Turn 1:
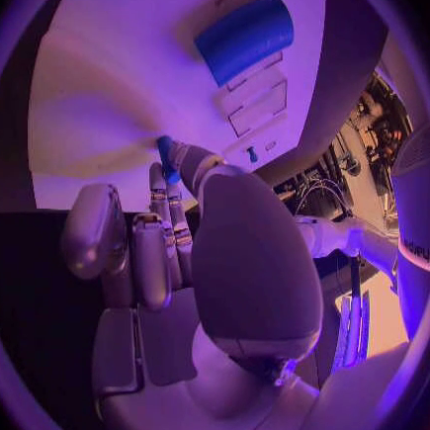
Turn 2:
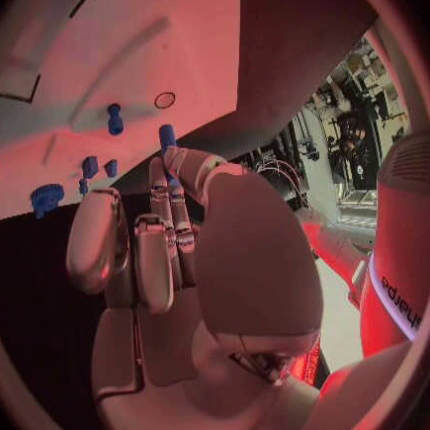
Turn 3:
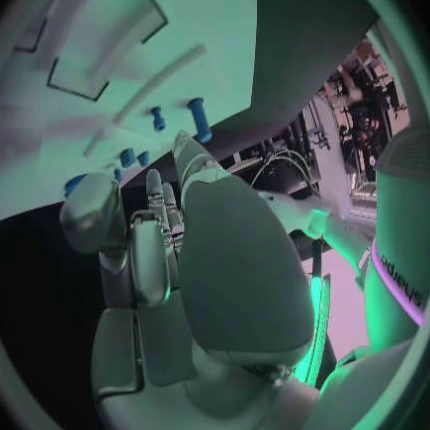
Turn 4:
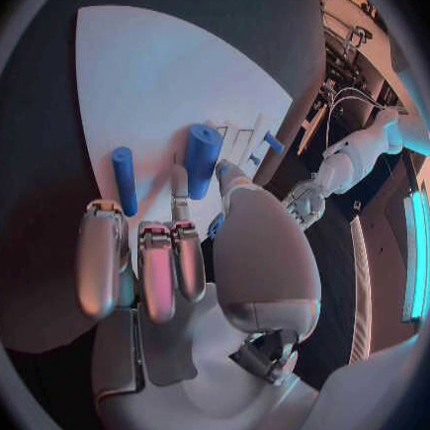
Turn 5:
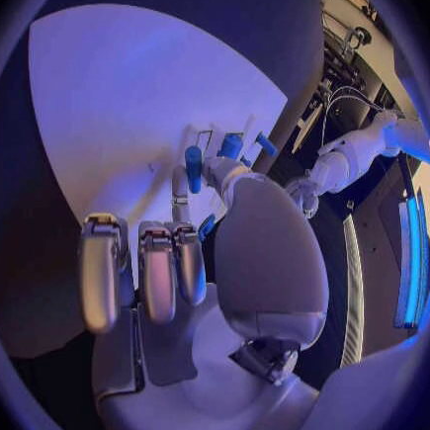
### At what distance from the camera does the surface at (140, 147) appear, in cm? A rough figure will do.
about 9 centimeters

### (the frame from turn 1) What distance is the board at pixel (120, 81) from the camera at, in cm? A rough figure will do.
about 6 centimeters

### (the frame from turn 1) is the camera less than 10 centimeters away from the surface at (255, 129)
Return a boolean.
false

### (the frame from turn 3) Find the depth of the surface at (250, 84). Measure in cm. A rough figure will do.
about 15 centimeters

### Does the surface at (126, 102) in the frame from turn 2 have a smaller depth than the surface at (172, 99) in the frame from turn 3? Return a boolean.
true

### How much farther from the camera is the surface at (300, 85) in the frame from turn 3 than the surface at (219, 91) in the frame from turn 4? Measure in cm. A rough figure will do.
7 centimeters

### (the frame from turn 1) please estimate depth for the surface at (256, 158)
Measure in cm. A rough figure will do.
about 21 centimeters

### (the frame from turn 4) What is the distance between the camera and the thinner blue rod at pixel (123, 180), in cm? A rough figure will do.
about 8 centimeters

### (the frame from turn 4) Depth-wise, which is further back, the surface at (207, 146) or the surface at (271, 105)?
the surface at (271, 105)

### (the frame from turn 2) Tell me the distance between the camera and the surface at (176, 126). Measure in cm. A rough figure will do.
about 17 centimeters

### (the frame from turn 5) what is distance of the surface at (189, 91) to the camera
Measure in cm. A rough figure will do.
about 9 centimeters

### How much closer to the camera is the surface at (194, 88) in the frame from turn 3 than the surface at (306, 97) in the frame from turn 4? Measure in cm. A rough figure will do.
21 centimeters

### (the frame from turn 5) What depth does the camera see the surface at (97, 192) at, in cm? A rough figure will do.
about 8 centimeters

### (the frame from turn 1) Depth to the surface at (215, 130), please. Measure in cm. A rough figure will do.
about 15 centimeters

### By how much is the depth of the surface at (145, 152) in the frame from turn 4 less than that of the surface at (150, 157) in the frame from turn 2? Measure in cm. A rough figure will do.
13 centimeters

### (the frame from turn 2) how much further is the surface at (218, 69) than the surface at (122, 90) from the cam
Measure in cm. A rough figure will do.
about 3 centimeters

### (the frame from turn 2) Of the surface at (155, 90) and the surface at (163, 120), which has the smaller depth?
the surface at (155, 90)

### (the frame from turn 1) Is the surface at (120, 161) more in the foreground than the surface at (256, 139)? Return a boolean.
true

